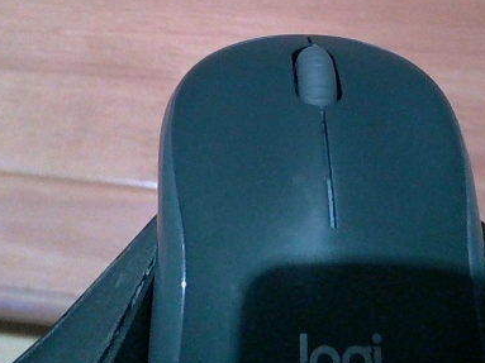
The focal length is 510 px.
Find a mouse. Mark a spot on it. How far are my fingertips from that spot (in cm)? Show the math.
Where the fingertips would meet: at (307, 224), depth ~ 10.0 cm
Mouse: at (322, 276), depth ~ 6.9 cm
Ahead = object depth - fingertip depth = 6.9 - 10.0 = -3.1 cm
Right of the fingertips ~ 0.0 cm
Down from the fingertips ~ 0.0 cm
Total distance = sqrt(ahead**2 + right**2 + down**2) = sqrt((-3.1)**2 + 0.0**2 + 0.0**2) = 3.1 cm
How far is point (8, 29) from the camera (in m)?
0.23
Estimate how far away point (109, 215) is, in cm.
17.3
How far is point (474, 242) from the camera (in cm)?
7.8
